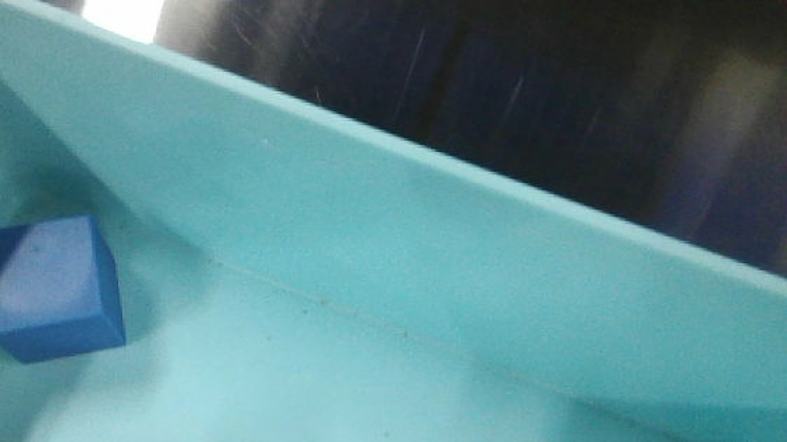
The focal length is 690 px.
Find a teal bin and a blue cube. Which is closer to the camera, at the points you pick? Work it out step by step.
Teal bin: pixel (369, 320), depth: about 26.6 cm
Blue cube: pixel (49, 294), depth: about 22.1 cm
Comparison: 22.1 < 26.6
Closer to the camera: blue cube
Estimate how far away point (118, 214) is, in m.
0.261
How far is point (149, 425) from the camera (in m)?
0.246
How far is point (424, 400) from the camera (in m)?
0.257
